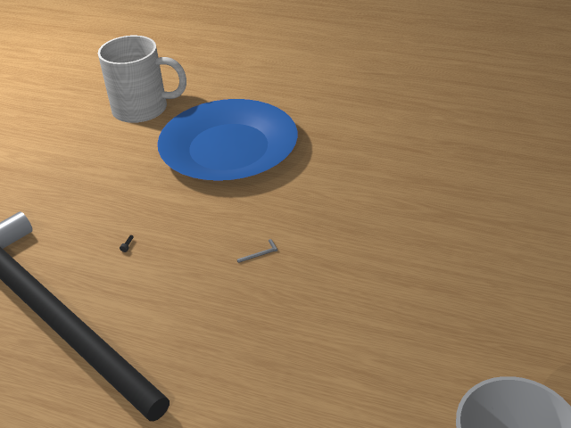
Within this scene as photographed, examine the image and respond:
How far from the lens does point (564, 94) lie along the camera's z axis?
1037 millimetres

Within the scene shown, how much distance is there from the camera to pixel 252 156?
961 millimetres

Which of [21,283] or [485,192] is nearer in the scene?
[21,283]

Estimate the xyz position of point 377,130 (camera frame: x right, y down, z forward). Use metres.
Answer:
(0.121, -0.110, 0.996)

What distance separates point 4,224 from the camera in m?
0.851

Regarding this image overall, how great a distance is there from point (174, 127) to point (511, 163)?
43.2 cm

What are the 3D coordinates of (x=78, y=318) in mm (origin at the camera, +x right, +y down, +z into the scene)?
(-203, 103, 744)

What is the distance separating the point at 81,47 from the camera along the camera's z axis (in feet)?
3.972

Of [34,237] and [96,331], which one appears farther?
[34,237]

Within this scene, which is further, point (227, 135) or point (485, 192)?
point (227, 135)

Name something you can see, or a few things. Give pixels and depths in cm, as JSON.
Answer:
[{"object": "hex key", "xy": [260, 253], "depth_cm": 82.7}]

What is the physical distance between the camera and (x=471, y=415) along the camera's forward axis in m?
0.567

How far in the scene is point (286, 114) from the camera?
1.002m

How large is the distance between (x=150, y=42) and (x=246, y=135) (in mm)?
187

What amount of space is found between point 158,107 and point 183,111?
4.5 cm

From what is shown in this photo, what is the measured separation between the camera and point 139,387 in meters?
0.673

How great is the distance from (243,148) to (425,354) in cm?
38.5

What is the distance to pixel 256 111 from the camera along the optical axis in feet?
3.351
